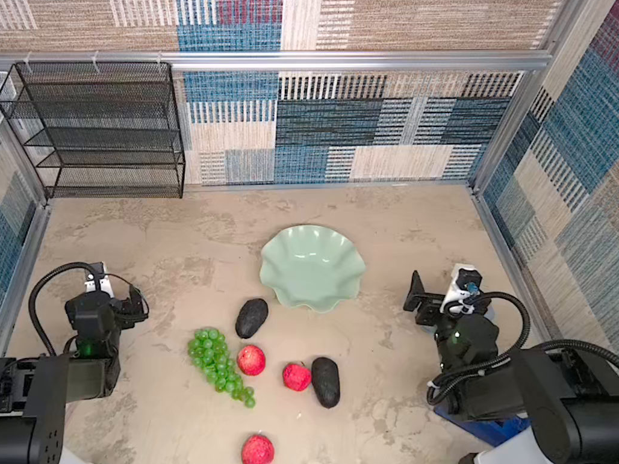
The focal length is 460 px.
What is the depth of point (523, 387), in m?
0.520
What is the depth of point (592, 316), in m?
0.878
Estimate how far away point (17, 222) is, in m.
1.163
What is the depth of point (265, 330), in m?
0.964
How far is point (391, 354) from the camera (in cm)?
94.0
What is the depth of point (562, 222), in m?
0.956
